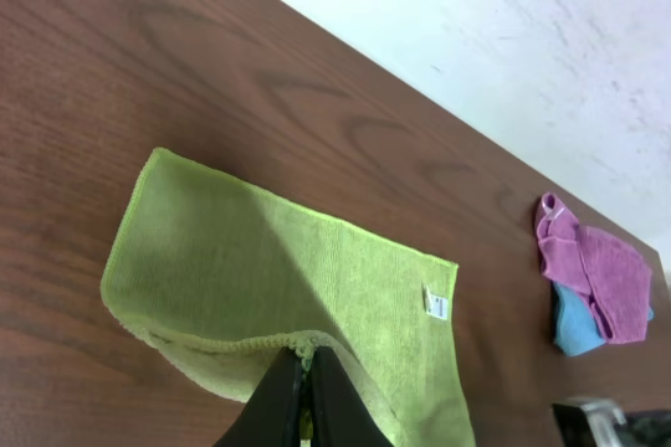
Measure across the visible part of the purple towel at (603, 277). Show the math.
Real span ≈ 21.3 cm
Edges: (538, 209), (646, 322)
Apparent span = √((646 − 538)² + (322 − 209)²) = 156 px
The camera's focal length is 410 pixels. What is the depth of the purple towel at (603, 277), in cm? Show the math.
Distance = focal length × real span / apparent span = 410 × 21.3 / 156 = 56.0 cm
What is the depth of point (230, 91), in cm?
32.3
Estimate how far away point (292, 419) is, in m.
0.07
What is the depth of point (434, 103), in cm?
49.0
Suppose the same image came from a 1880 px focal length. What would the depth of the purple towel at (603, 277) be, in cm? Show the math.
Distance = focal length × real span / apparent span = 1880 × 21.3 / 156 = 256.7 cm
